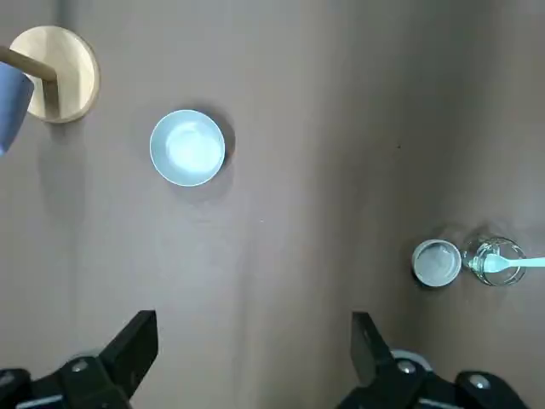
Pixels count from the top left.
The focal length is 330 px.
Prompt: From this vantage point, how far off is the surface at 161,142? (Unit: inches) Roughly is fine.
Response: 22 inches

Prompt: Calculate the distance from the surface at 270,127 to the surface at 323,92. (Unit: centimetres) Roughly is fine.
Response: 11 centimetres

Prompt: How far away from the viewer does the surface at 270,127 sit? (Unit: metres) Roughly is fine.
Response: 0.56 metres

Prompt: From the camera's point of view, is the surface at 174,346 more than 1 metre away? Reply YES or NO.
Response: NO

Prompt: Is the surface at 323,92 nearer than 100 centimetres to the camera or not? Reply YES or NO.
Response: YES

